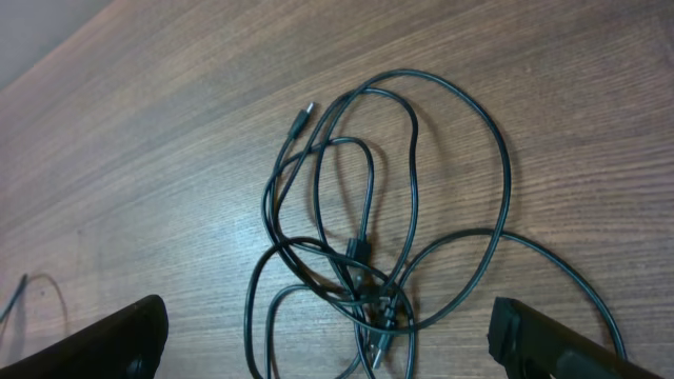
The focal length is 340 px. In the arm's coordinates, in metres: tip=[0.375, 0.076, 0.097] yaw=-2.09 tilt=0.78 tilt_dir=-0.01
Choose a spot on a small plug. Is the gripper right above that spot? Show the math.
Small plug: at (300, 122)
Spot straight below the gripper: (419, 291)
Error right in the image ≈ -0.077 m
Error up in the image ≈ 0.113 m
Image right, in the arm's axes = (cos(yaw), sin(yaw)) = (cos(-2.09), sin(-2.09)) = (-0.496, -0.868)
Image up, in the arm's axes = (-sin(yaw), cos(yaw)) = (0.868, -0.496)
Move = error right · image right + error up · image up = -0.077 · (-0.496, -0.868) + 0.113 · (0.868, -0.496) = (0.136, 0.011) m
New position = tip + move = (0.375, 0.076) + (0.136, 0.011) = (0.511, 0.087) m
Length of the move = √(0.136² + 0.011²) = 0.136 m
Lined up (within 0.02 m)? 0.136 ≥ 0.02, so no
